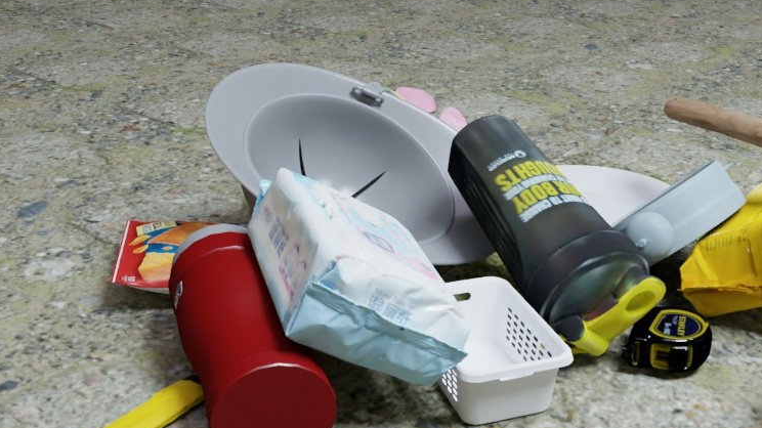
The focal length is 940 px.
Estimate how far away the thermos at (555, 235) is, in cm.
73.3
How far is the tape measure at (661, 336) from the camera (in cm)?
69.8
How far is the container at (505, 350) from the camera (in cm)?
66.0
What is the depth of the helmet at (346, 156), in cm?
81.7
